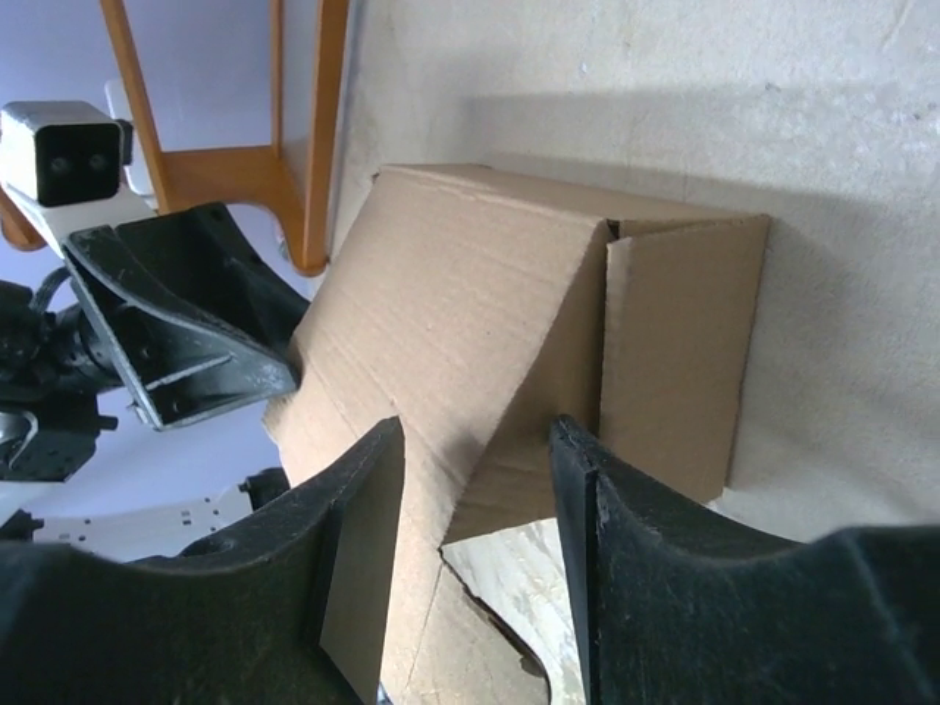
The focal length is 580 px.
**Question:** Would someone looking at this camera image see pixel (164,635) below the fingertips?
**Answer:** yes

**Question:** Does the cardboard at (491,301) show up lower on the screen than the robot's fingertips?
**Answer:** no

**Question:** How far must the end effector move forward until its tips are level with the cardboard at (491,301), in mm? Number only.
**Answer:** 30

